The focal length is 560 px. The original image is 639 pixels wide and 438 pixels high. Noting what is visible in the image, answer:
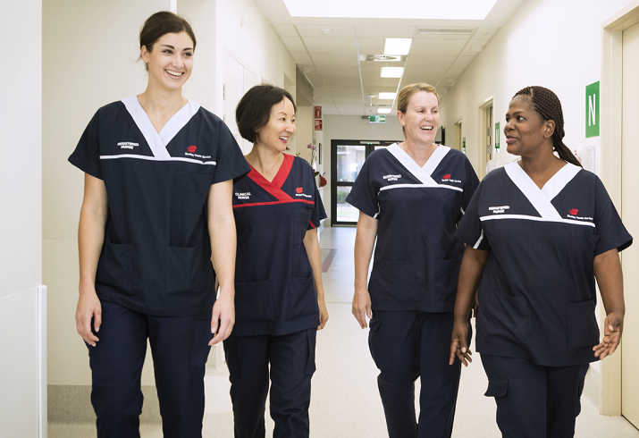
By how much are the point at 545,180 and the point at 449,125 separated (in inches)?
363

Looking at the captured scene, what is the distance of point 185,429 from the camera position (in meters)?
1.61

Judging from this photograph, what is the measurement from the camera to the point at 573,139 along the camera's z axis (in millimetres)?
3803

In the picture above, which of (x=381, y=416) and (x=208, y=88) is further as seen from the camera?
(x=208, y=88)

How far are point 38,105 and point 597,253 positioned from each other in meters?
1.68

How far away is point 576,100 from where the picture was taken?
3.69 metres

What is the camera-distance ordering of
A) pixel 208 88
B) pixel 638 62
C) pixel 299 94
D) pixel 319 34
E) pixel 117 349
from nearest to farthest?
pixel 117 349
pixel 638 62
pixel 208 88
pixel 319 34
pixel 299 94

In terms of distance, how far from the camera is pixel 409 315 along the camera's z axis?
2074mm

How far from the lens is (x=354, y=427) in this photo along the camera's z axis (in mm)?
2752

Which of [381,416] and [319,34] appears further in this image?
[319,34]

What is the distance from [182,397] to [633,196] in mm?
2464

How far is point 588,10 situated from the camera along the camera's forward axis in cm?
346

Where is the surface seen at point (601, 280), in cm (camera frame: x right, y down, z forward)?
(81, 18, 162)

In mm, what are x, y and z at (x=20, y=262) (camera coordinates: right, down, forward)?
(-834, 121, 1562)

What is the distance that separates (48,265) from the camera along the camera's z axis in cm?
276

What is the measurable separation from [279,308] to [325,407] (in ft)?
4.46

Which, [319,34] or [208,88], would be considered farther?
[319,34]

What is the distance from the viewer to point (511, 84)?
18.9 ft

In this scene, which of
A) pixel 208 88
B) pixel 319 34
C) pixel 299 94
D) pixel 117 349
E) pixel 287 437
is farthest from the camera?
pixel 299 94

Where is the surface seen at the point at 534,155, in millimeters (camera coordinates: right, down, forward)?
(659, -193, 1717)

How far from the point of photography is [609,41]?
3070mm

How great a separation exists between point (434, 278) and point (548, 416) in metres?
0.58

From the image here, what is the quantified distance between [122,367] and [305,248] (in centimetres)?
75
